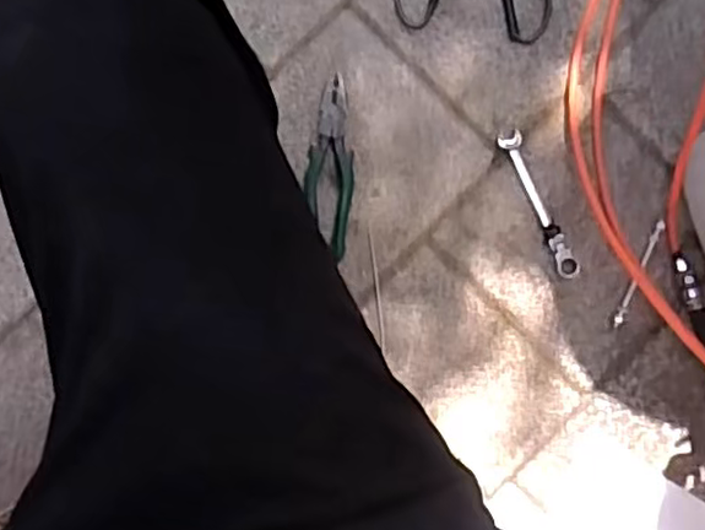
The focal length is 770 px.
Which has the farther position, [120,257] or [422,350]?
[422,350]

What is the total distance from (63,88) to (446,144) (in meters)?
0.570

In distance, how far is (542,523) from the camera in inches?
33.42

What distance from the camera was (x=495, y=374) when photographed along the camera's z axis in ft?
2.833

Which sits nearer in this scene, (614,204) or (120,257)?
(120,257)

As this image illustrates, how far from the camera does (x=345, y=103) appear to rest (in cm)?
84.9

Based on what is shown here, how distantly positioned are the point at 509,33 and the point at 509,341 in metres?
0.348

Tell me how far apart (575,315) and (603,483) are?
181mm

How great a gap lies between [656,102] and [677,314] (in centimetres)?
24.2

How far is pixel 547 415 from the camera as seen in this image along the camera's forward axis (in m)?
0.863

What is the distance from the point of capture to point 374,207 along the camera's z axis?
0.857m

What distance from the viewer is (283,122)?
0.865m

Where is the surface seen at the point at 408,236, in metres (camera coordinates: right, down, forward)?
(0.063, -0.033, 0.859)

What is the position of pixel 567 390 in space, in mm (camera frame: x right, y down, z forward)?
(237, 138, 863)

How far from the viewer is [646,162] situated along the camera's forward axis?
865 millimetres

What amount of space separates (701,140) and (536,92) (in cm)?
18.1

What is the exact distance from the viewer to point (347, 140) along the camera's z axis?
85.4 centimetres

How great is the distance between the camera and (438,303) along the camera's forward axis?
0.858 meters

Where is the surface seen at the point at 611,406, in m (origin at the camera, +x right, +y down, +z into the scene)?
(0.284, 0.154, 0.861)

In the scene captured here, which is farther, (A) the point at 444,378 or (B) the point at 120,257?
(A) the point at 444,378

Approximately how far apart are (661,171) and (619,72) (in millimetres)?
121
